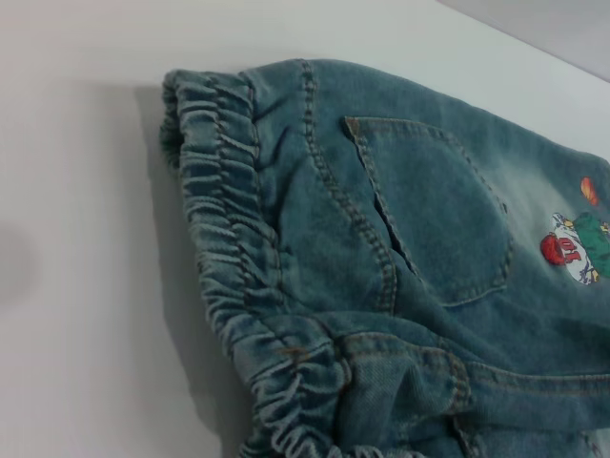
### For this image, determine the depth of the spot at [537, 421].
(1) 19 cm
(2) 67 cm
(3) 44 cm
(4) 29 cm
(4) 29 cm

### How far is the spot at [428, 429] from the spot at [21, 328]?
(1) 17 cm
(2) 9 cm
(1) 17 cm

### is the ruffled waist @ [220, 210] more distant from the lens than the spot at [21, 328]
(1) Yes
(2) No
(1) Yes

